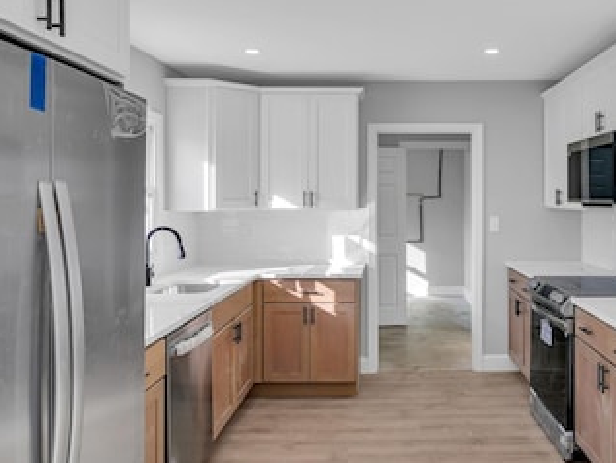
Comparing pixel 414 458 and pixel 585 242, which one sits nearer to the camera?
pixel 414 458

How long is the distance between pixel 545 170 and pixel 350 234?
1779 millimetres

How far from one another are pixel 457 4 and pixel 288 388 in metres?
2.96

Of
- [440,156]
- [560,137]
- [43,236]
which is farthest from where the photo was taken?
[440,156]

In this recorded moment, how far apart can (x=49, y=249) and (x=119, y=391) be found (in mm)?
630

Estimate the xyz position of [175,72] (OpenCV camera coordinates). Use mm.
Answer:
(-1034, -1290, 4608)

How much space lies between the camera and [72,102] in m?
1.52

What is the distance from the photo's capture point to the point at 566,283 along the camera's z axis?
346 centimetres

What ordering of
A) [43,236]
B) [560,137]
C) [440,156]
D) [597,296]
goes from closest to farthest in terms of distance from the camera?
[43,236]
[597,296]
[560,137]
[440,156]

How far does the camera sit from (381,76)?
4521 millimetres

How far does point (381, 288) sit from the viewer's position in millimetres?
6702

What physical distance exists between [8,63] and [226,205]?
315 centimetres

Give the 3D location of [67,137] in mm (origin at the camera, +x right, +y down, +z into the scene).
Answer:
(-593, -244, 1498)

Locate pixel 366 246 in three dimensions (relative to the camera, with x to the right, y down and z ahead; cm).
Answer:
(53, 12, 485)

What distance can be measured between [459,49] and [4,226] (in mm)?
3103

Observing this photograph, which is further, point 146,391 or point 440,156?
point 440,156

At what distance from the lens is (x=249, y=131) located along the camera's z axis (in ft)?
15.0

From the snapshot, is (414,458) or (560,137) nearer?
(414,458)

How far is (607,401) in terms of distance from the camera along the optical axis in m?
2.55

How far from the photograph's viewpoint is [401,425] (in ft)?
12.1

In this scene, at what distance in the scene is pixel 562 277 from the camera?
3720mm

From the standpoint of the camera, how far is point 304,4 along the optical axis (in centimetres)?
285

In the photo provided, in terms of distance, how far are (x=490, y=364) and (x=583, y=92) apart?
2412mm
